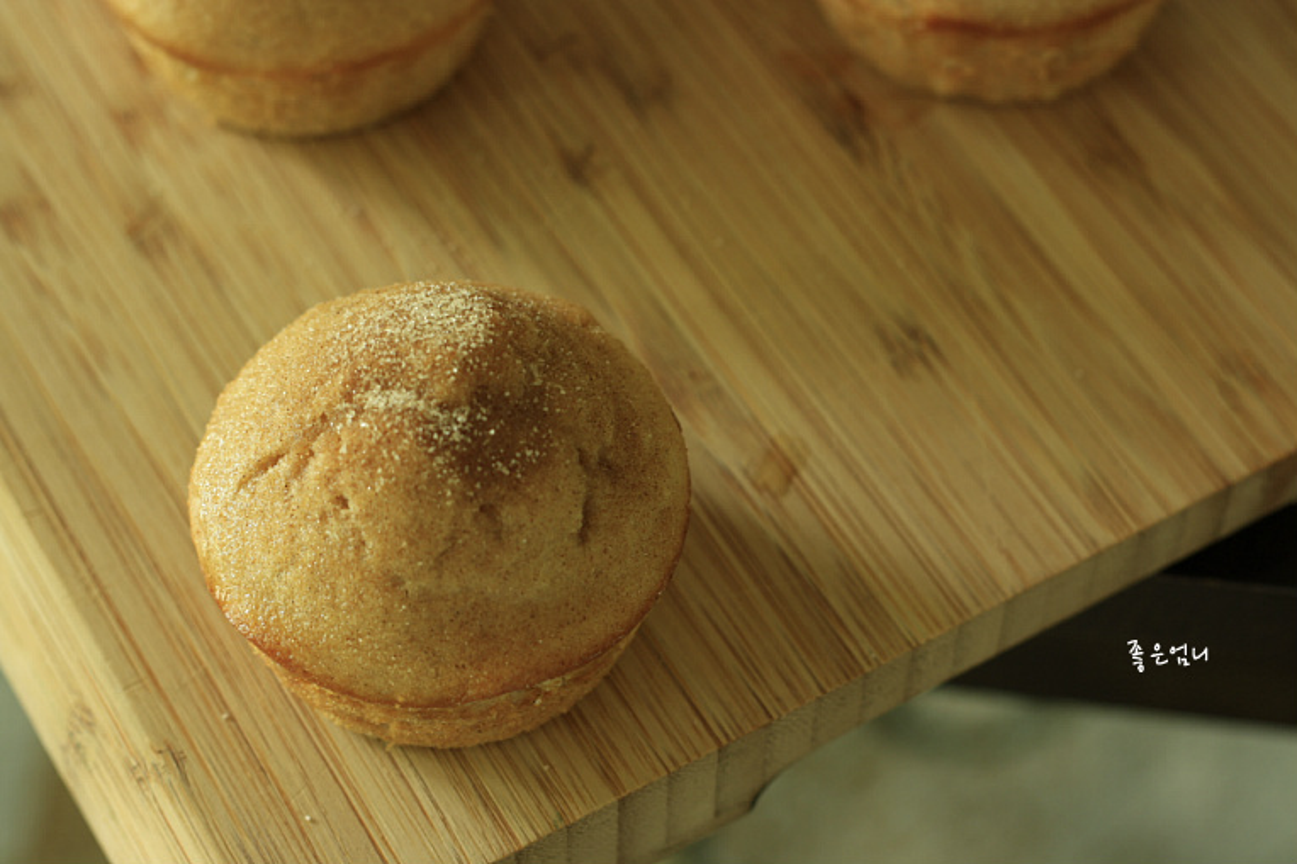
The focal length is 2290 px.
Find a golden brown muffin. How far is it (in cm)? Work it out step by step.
Pixel: (440, 506)
Opposite edges: (196, 533), (688, 482)
Size in the image = sqrt((688 - 196)**2 + (533 - 482)**2) = 495 px
Real size ~ 7.4 cm
Distance from the camera = focal length * real size / size in the image = 2290 * 7.4 / 495 = 34.2 cm
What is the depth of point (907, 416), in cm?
39.9
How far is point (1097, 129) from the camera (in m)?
0.436
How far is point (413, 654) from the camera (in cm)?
33.9
